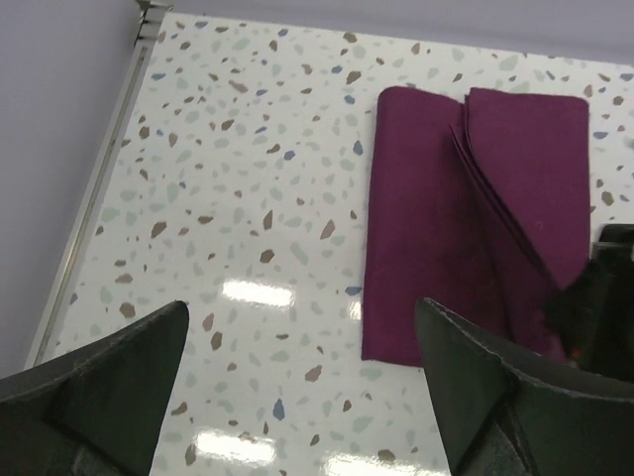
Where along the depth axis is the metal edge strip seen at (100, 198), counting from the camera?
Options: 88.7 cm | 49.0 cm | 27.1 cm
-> 49.0 cm
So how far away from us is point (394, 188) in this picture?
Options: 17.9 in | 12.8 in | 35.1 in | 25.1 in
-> 17.9 in
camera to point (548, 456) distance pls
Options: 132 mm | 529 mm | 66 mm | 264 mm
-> 66 mm
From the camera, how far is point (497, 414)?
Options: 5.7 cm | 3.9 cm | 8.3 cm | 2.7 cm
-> 8.3 cm
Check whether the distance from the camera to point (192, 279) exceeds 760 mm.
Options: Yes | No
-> No
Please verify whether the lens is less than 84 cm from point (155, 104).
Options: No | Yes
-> Yes
